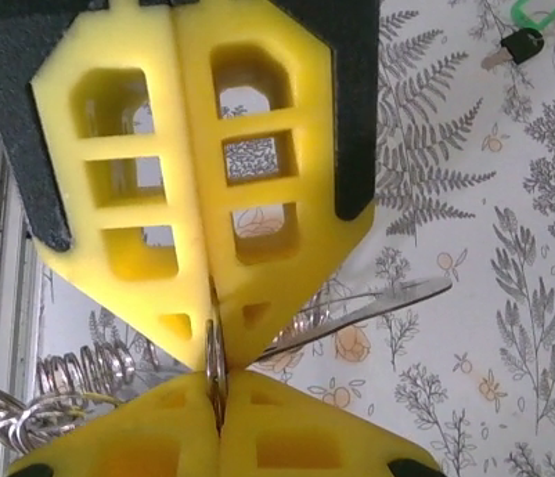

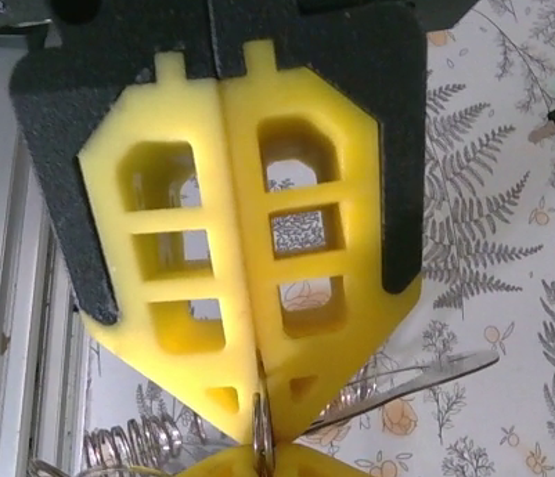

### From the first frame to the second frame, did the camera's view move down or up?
up

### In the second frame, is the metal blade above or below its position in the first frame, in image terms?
below

